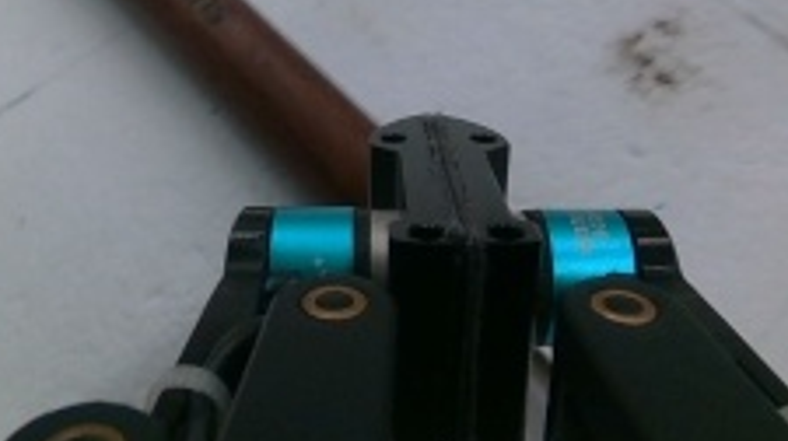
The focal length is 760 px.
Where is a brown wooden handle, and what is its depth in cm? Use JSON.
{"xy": [281, 92], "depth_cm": 12.7}
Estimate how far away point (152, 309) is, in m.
0.125
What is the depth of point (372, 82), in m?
0.149
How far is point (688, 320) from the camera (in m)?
0.066
